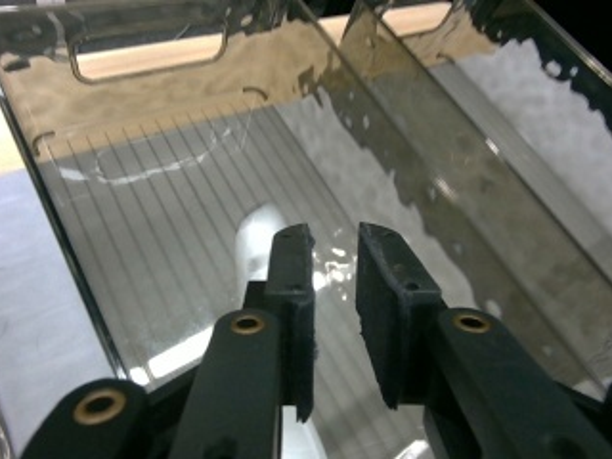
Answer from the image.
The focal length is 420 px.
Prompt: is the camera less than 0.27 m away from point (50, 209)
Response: Yes

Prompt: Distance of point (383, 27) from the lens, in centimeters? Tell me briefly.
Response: Point (383, 27) is at a depth of 24.6 cm.

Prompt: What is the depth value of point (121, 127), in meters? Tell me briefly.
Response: Along the camera's viewing axis, point (121, 127) is 0.244 m out.

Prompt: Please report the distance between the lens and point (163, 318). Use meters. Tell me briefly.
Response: Seen from the camera, point (163, 318) lies at a depth of 0.200 m.

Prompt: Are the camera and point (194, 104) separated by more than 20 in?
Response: No

